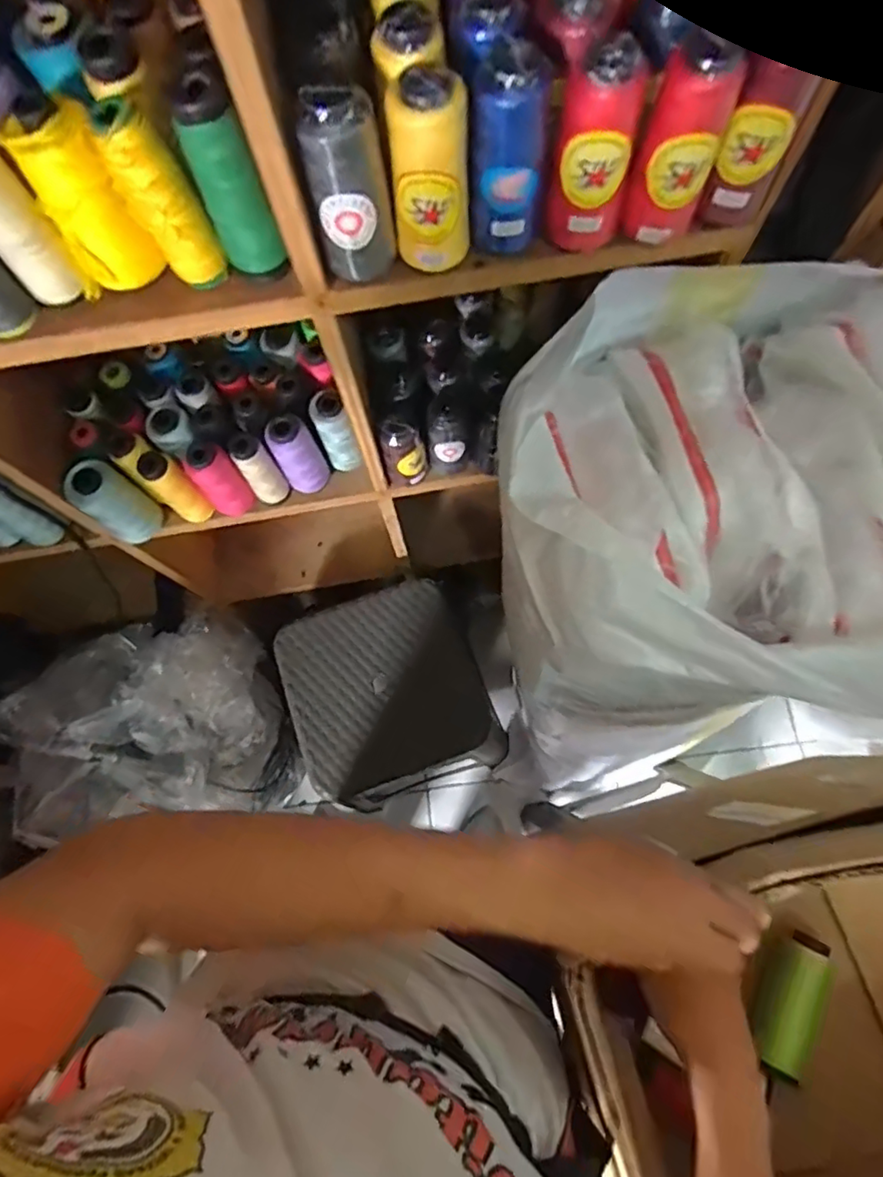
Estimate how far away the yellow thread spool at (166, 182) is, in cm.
37.5
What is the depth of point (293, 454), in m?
0.658
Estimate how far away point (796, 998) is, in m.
0.513
